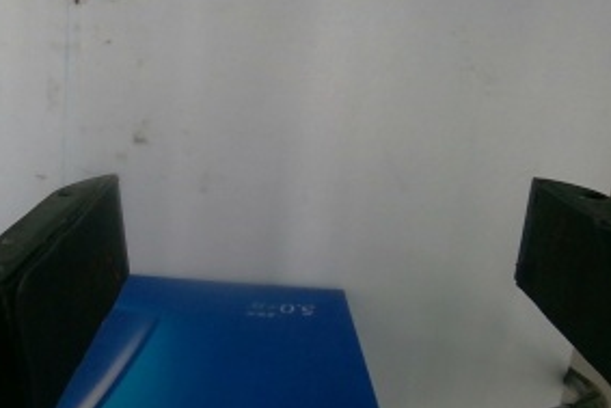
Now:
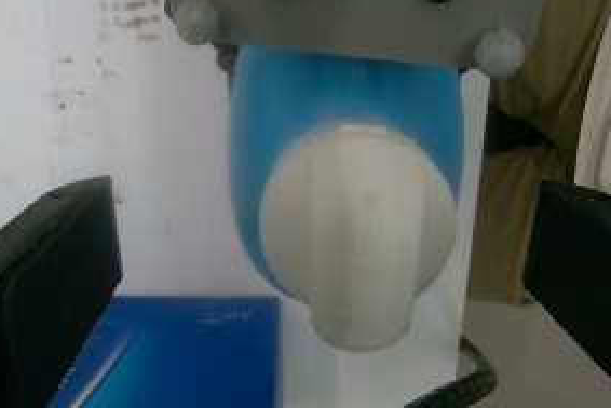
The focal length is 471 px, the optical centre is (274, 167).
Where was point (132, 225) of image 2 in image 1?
[156, 176]
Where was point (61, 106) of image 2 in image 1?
[75, 1]
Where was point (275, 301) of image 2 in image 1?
[341, 294]
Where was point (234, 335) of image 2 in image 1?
[297, 334]
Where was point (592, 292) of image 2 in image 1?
on the gripper
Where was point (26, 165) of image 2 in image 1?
[18, 79]
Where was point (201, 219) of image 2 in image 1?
[251, 174]
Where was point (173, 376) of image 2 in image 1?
[222, 388]
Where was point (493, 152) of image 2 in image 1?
hidden
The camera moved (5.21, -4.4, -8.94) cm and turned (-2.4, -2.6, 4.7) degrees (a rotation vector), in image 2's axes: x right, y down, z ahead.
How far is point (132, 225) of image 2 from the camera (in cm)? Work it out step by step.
Same point in image 1: (156, 176)
Lens distortion: small
Corrected for the turn = (156, 176) rotated by (2.4, 2.6, -4.7) degrees = (179, 165)
Disparity in y = 165 - 225 = -60 px
Pixels from centre = 165 - 167 = -2 px
Depth = (focal length * move down - pixels from centre * move ahead) / disparity = (471 * (-4.4) - (-2) * (-8.94)) / (-60) = (-2072.4 - 17.88) / (-60) = -2090.28 / (-60) = 34.8 cm
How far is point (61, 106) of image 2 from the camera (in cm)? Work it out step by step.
Same point in image 1: (75, 1)
Lens distortion: small
Corrected for the turn = (75, 1) rotated by (2.4, 2.6, -4.7) degrees = (83, -2)
Disparity in y = -2 - 106 = -108 px
Pixels from centre = -2 - 167 = -169 px
Depth = (focal length * move down - pixels from centre * move ahead) / disparity = (471 * (-4.4) - (-169) * (-8.94)) / (-108) = (-2072.4 - 1510.86) / (-108) = -3583.26 / (-108) = 33.2 cm
